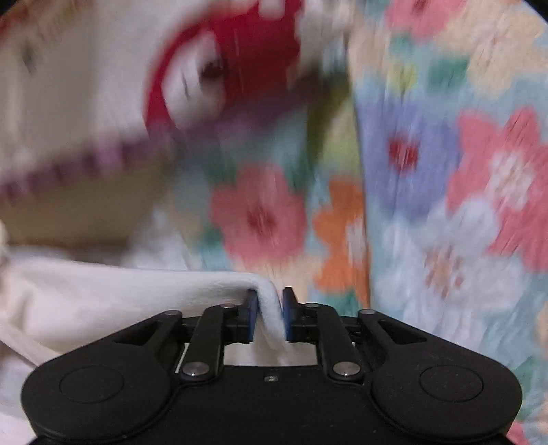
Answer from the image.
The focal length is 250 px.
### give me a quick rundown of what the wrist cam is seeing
A black two-fingered gripper is at the bottom of the frame, with some white fabric by its left finger. Behind it is blurry fabric or a covering with a big colourful flower print, plus a white and red patterned area at the upper left.

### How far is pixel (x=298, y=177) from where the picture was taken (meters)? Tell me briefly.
Estimated at 0.358 m.

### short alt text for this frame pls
Robot gripper by white cloth and floral print

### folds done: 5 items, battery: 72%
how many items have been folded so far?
5 items

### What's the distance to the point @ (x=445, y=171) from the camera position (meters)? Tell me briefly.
The depth is 0.225 m.

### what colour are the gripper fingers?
The gripper fingers are black.

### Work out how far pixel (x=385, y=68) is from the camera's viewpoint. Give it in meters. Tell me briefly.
I'd say 0.250 m.

